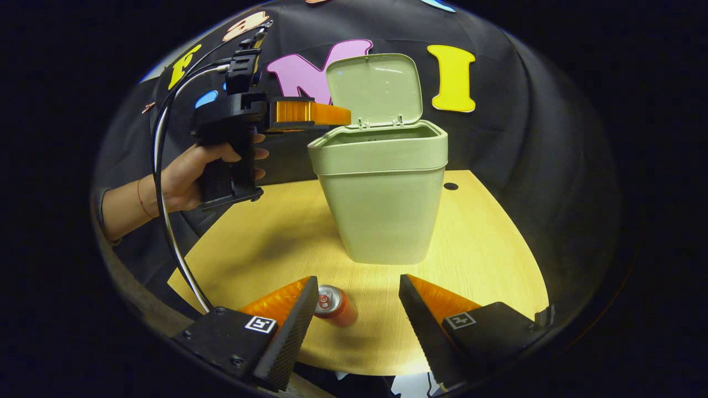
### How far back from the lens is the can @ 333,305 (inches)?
7.1

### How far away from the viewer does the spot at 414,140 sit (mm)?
175

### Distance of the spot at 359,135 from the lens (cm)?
35.8

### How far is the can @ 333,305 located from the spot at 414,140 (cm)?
23.5

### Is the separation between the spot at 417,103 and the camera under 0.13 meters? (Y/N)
N

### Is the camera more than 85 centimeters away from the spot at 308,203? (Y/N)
N

